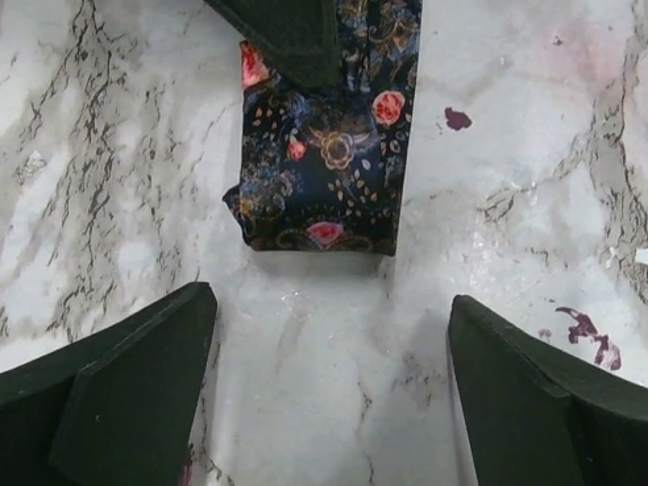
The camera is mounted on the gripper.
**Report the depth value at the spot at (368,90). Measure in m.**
0.154

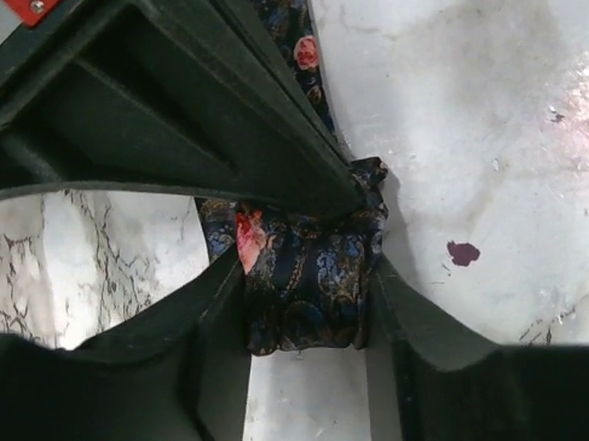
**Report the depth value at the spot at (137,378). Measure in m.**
0.056

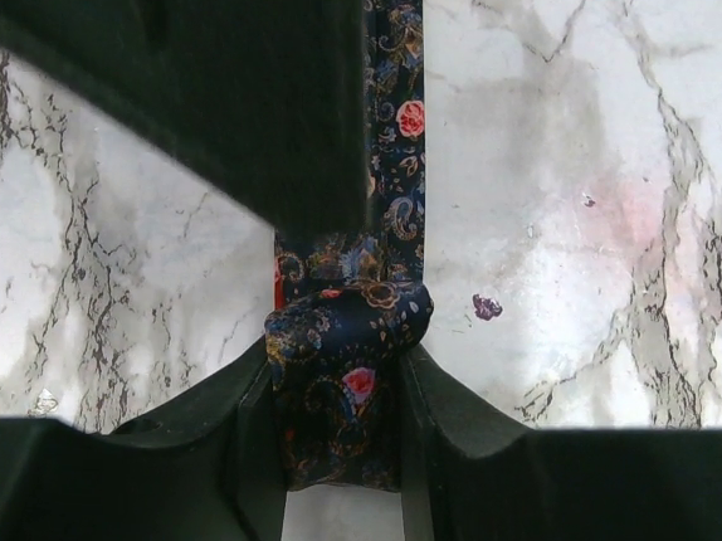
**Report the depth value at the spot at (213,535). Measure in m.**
0.064

